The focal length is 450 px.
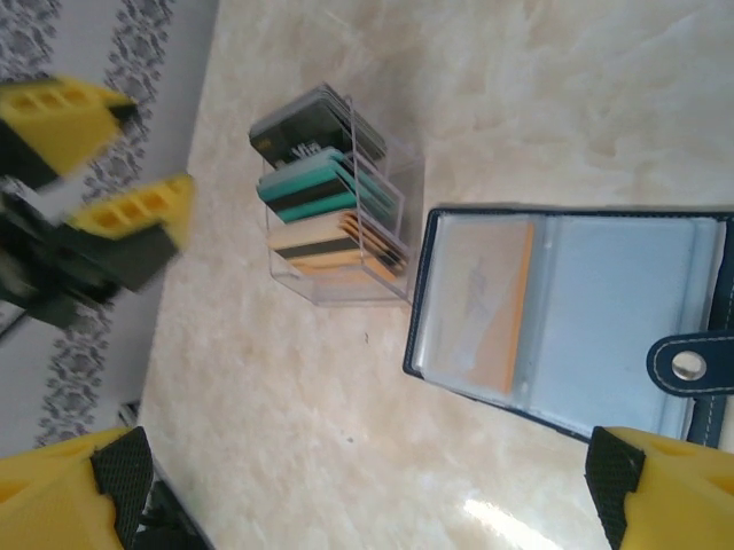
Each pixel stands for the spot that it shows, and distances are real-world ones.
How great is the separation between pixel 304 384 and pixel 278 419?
0.05m

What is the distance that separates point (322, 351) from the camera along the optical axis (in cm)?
35.0

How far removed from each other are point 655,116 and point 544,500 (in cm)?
18.2

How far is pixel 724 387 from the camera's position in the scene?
0.15 metres

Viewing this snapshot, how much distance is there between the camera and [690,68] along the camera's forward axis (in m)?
0.19

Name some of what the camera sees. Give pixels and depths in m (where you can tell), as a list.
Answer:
- clear plastic box [344,289]
- tan card [476,304]: 0.241 m
- card holder [596,332]: 0.196 m

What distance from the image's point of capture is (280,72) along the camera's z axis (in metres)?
0.46

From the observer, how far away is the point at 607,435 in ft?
0.28

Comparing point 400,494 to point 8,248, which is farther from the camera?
point 400,494

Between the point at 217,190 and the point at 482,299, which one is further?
the point at 217,190

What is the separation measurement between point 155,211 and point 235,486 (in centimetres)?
30.0

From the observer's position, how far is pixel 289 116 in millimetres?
273

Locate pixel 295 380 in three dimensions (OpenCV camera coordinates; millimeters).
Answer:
(-59, 83, 371)

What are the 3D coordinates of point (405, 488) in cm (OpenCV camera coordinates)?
(2.3, 12.7, 27.3)

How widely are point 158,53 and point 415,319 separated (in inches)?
25.03

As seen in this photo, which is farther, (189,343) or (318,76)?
(189,343)

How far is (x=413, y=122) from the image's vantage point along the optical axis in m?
0.31

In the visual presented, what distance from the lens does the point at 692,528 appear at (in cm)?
6.5
